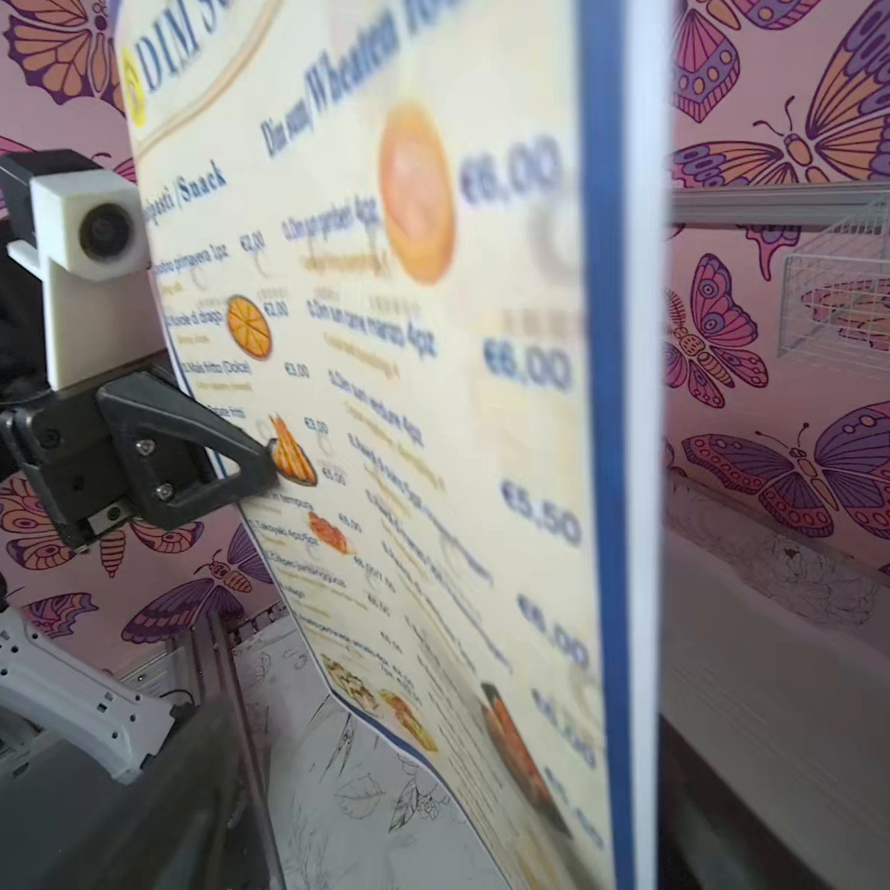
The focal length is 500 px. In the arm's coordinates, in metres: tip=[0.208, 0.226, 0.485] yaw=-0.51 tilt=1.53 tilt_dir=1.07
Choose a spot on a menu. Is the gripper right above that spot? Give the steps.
Menu: at (264, 90)
Going straight down, the gripper lands: below the picture
Gap right in the picture ≈ -0.005 m
Gap up in the picture ≈ 0.062 m
Picture right, in the arm's axes = (cos(yaw), sin(yaw)) = (cos(-0.51), sin(-0.51)) = (0.873, -0.488)
Picture up, in the arm's axes = (-sin(yaw), cos(yaw)) = (0.488, 0.873)
Move = gap right * picture right + gap up * picture up = -0.005 * (0.873, -0.488) + 0.062 * (0.488, 0.873) = (0.026, 0.057) m
New position = tip + move = (0.208, 0.226) + (0.026, 0.057) = (0.234, 0.283) m
Distance to move = sqrt(0.026^2 + 0.057^2) = 0.063 m
Lined up (within 0.02 m)? 0.063 >= 0.02, so no
